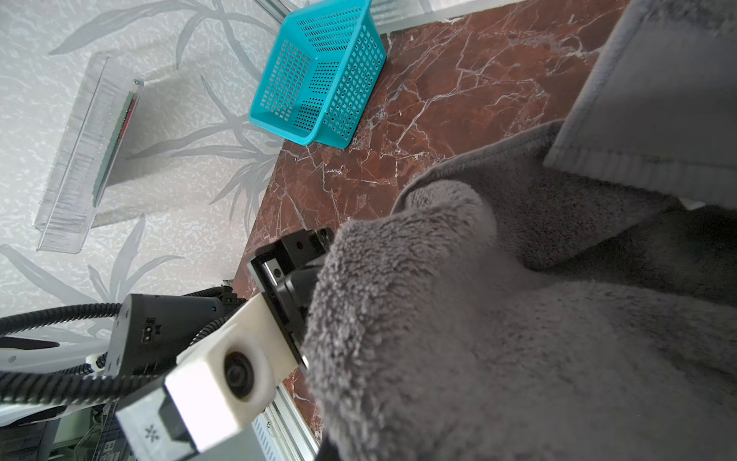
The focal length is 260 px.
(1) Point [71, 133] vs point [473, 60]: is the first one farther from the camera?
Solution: yes
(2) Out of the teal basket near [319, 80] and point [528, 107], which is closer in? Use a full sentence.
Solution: Of the two, the teal basket near [319, 80] and point [528, 107], the one nearest the camera is point [528, 107].
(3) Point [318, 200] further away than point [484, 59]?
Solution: yes
